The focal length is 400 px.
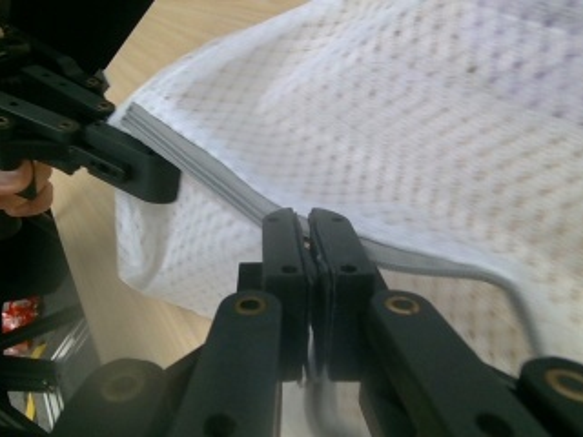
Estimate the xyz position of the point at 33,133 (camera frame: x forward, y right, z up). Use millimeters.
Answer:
(124, -85, 28)

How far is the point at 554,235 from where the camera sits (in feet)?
0.405

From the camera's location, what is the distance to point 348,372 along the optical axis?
79 mm

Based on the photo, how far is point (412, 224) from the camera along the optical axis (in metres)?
0.134

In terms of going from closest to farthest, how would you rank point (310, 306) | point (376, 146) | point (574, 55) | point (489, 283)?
point (310, 306)
point (489, 283)
point (574, 55)
point (376, 146)

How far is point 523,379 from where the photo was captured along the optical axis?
0.057 meters

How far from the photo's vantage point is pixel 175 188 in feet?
0.474

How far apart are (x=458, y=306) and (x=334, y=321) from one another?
0.050m

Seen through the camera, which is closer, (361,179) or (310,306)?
(310,306)

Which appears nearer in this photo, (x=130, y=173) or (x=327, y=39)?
(x=130, y=173)

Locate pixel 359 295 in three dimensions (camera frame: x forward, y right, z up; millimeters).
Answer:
(76, 13, -15)

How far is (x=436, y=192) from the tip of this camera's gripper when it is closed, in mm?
61

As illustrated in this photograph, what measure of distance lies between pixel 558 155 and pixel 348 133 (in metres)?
0.073

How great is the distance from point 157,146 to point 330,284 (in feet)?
0.276

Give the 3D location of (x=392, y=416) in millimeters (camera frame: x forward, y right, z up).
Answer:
(66, 16, -32)

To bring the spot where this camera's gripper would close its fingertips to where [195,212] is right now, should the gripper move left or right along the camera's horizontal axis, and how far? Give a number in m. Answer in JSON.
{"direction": "left", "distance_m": 0.038}

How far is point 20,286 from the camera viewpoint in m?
1.230

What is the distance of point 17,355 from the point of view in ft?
4.355

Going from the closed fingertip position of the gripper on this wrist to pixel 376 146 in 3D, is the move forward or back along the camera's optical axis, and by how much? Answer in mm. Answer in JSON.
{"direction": "forward", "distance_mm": 50}

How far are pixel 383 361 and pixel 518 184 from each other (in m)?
0.096

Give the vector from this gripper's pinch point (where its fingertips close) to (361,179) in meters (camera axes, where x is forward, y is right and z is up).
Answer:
(0.047, 0.026, 0.022)

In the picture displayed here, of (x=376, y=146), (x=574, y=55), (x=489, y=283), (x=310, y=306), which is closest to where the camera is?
(x=310, y=306)

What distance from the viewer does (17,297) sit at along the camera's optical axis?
1.255 meters

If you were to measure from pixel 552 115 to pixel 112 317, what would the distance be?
0.240 meters

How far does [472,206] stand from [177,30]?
29.6 cm

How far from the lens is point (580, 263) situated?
118mm

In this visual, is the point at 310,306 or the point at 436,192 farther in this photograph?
the point at 436,192
